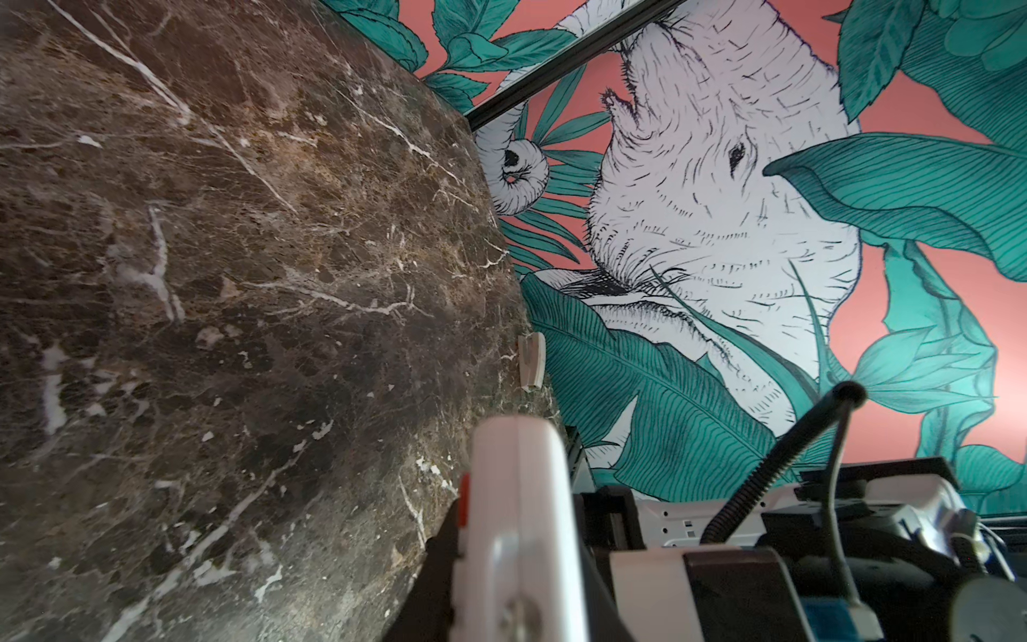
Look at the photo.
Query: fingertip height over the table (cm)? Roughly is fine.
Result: approximately 21 centimetres
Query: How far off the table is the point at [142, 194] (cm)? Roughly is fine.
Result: approximately 0 centimetres
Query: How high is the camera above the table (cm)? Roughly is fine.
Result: approximately 27 centimetres
